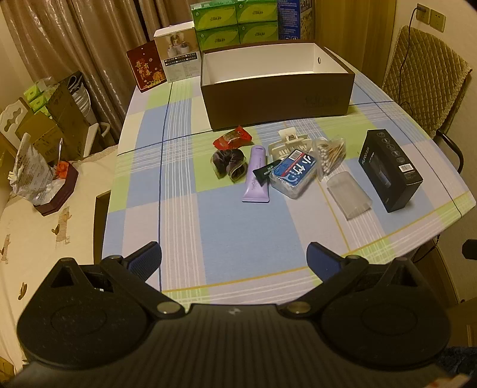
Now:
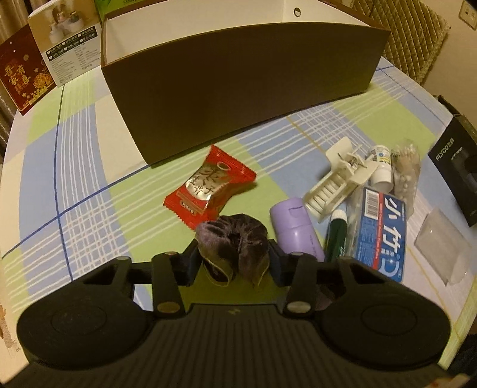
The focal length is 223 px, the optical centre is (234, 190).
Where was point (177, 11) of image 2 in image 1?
[244, 55]
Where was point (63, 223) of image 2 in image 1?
[164, 145]
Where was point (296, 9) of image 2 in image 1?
[318, 58]
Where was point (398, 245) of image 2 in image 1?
[301, 172]
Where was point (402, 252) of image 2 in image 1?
[302, 176]
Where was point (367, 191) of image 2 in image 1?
[296, 150]
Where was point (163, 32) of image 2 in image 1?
[235, 66]
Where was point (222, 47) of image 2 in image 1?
[245, 85]
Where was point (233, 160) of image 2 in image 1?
[245, 131]
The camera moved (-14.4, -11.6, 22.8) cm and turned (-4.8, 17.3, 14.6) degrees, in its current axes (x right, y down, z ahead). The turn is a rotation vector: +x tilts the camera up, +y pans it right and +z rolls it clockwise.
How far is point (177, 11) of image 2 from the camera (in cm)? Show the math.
In image 1: (244, 55)
Lens distortion: too large to triangulate
Depth by eye ≈ 26.9 cm
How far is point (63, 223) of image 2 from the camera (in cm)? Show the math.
In image 1: (164, 145)
Lens distortion: too large to triangulate
Depth by eye ≈ 18.1 cm
